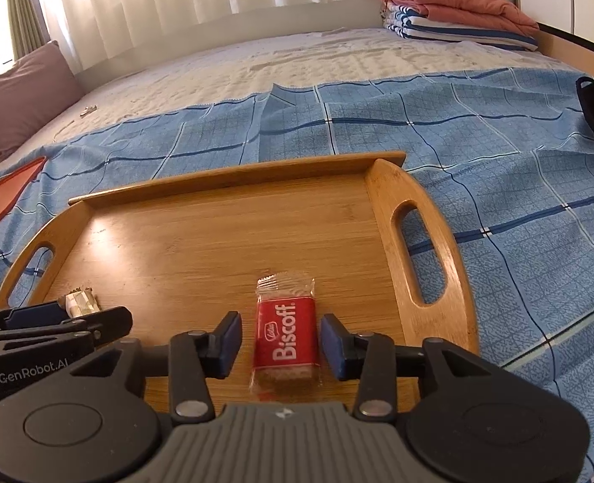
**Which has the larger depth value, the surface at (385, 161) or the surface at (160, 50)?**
surface at (160, 50)

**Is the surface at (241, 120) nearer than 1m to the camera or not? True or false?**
true

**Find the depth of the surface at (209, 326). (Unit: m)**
0.191

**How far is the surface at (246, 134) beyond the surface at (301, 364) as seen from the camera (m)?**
0.235

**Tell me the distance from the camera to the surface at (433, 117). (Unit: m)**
0.376

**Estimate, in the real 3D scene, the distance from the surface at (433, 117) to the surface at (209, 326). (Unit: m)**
0.377

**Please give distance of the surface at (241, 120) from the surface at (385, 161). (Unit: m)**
0.237

